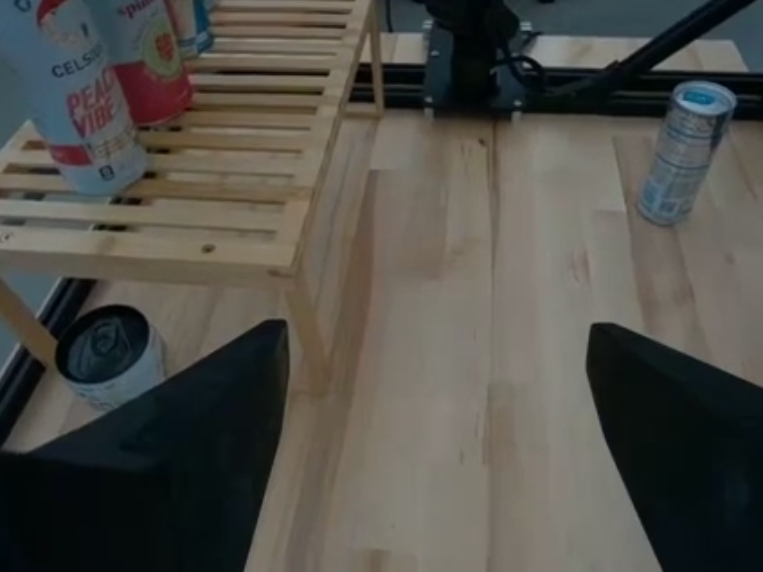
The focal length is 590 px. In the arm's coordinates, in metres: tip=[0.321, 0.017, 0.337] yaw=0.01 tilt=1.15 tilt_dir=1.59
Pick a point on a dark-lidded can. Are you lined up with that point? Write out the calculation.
Dark-lidded can: pixel (26, 2)
Spot straight below the gripper: below the image
Gap right in the image: about -0.209 m
Gap up in the image: about 0.247 m
Image right, in the arm's axes = (cos(yaw), sin(yaw)) = (cos(0.01), sin(0.01)) = (1.000, 0.010)
Image up, in the arm's axes = (-sin(yaw), cos(yaw)) = (-0.010, 1.000)
Move = gap right * image right + gap up * image up = -0.209 * (1.000, 0.010) + 0.247 * (-0.010, 1.000) = (-0.211, 0.245) m
Target = tip + move = (0.321, 0.017) + (-0.211, 0.245) = (0.110, 0.262) m
Distance to move = sqrt((-0.211)^2 + 0.245^2) = 0.323 m
Lined up (within 0.02 m)? 0.323 >= 0.02, so no
